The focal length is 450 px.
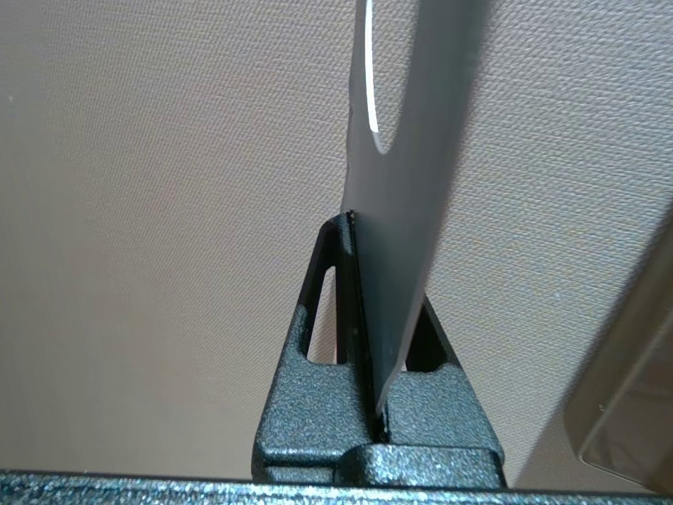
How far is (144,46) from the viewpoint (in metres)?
0.163

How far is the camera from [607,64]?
0.373 ft

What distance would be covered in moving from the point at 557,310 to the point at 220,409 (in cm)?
21.3

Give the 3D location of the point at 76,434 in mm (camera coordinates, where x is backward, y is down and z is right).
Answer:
(-433, 181, -259)

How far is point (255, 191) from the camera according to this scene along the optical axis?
0.587 ft

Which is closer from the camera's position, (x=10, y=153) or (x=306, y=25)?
(x=306, y=25)

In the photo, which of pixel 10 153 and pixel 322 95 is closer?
pixel 322 95

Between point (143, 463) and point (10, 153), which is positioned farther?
point (143, 463)

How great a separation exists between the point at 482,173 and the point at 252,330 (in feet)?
0.455

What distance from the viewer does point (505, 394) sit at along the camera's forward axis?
0.184 meters

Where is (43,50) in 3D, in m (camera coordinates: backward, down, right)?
(-0.184, -0.086, -0.125)

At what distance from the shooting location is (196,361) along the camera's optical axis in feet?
0.873

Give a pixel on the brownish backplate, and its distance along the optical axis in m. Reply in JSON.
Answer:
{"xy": [667, 364], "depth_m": 0.129}

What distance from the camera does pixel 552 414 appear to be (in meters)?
0.179

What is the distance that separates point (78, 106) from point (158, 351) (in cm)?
15.3

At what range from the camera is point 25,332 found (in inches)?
13.90

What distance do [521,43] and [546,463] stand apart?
16.8 cm

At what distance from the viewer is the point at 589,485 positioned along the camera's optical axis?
190mm
